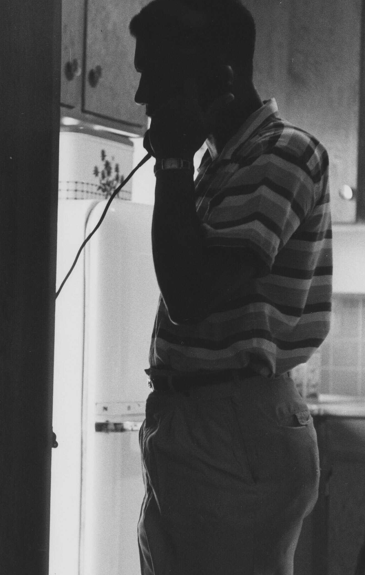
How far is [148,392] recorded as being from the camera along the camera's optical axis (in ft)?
7.37

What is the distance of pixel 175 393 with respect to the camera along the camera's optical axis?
4.19 ft

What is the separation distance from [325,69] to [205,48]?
2.38 m

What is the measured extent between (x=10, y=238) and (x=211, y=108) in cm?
45

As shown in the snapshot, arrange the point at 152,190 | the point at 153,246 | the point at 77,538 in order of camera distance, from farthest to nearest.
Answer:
the point at 152,190, the point at 77,538, the point at 153,246

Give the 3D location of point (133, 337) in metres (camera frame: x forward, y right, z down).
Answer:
(2.21, -0.11, 0.11)

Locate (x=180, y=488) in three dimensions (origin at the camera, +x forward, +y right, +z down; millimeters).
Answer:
(1240, -3, 242)

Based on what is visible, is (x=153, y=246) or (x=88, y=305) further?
(x=88, y=305)

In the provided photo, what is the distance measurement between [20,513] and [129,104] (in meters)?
1.84

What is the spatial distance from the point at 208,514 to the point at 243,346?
0.20 metres

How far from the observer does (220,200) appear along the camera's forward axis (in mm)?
1226

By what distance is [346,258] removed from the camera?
392 cm

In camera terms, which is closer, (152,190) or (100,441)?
(100,441)

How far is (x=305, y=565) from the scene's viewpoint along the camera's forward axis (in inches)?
127

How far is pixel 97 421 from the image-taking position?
214 cm

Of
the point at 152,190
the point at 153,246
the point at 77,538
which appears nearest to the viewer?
the point at 153,246

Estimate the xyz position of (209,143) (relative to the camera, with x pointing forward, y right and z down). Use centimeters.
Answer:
(136, 4, -19)

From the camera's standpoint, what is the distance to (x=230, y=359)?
124 centimetres

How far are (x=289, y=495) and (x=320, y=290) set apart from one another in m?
0.26

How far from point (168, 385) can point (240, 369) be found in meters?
0.10

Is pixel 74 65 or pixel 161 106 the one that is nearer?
pixel 161 106

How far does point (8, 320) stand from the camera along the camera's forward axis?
34.9 inches

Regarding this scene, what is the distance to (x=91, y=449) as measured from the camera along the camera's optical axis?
2.13m
